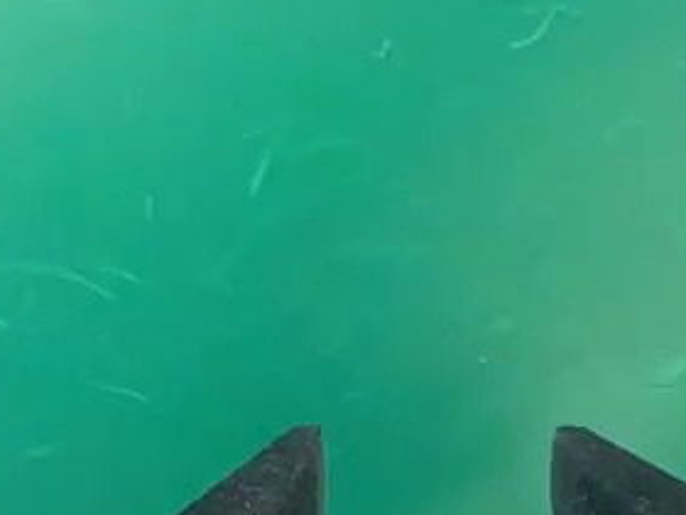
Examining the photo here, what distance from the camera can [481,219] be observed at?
0.237m

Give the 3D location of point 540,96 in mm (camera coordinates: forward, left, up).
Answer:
(244, -60, 48)

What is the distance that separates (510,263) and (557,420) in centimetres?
4.8

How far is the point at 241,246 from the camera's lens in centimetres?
23.7

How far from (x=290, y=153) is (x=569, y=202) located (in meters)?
0.085

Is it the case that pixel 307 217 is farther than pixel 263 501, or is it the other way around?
pixel 307 217

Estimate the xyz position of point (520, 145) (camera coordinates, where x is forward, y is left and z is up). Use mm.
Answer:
(241, -54, 33)

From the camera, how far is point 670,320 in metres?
0.231

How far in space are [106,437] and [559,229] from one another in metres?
0.147

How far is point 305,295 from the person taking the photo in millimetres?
234

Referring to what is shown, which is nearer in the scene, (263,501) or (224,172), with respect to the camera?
(263,501)

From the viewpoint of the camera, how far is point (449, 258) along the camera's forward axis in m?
0.235

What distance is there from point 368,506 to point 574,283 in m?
0.089

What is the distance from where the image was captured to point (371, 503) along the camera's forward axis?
0.732 feet

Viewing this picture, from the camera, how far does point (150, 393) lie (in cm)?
23.0

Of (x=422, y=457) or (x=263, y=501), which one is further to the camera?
(x=422, y=457)

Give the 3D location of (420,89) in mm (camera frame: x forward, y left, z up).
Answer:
(245, -24, 50)

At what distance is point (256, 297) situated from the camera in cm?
23.5

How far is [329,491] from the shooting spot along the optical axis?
0.734ft

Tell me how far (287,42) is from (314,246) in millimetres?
63

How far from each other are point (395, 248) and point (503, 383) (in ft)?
0.166
